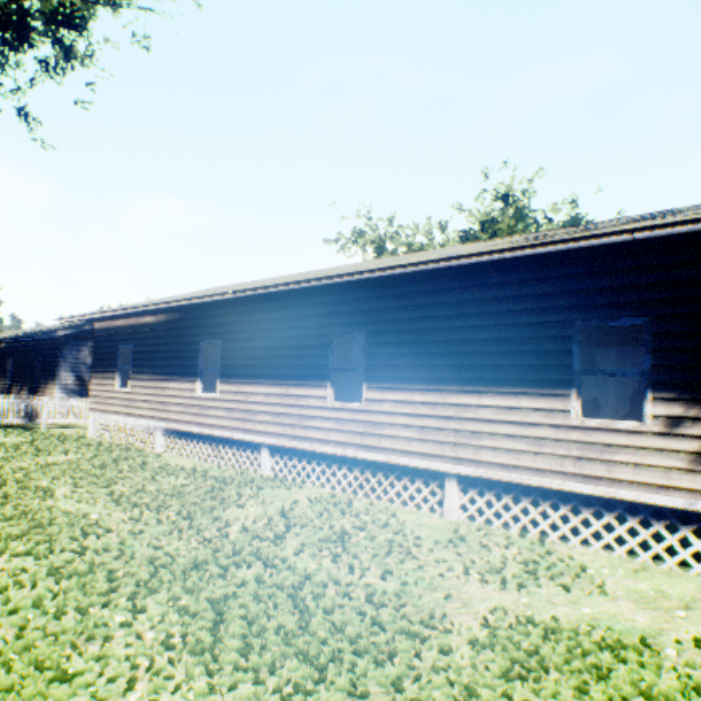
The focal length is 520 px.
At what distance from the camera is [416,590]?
228 inches

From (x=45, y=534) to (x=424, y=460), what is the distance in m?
6.32

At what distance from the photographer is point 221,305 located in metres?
13.9

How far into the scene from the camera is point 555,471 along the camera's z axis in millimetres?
8281

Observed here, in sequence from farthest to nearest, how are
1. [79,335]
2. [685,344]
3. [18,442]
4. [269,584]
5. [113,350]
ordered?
[79,335] → [113,350] → [18,442] → [685,344] → [269,584]

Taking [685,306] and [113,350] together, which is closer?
[685,306]

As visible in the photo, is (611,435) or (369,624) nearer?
(369,624)

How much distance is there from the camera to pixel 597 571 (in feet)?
22.9

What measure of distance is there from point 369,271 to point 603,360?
37.2 feet

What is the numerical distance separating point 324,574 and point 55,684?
323 centimetres

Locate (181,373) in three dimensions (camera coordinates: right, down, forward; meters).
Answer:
(-5.11, 0.70, 15.10)

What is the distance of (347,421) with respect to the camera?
11.0 metres

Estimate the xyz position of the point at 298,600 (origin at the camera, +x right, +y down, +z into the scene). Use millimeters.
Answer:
(-537, 2556, 5165)

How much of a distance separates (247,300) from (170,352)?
165 inches

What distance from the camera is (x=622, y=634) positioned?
16.5 feet

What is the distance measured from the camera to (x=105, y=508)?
8.40 metres

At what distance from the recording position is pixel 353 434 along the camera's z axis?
10810 mm

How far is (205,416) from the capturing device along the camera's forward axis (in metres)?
14.1

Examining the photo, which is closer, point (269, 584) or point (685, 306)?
point (269, 584)

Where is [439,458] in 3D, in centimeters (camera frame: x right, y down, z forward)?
(159, 199, 953)

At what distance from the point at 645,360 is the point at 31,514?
9463 mm

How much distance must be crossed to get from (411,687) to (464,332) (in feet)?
21.4

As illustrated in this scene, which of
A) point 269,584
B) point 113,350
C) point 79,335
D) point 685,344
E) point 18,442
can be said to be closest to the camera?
point 269,584
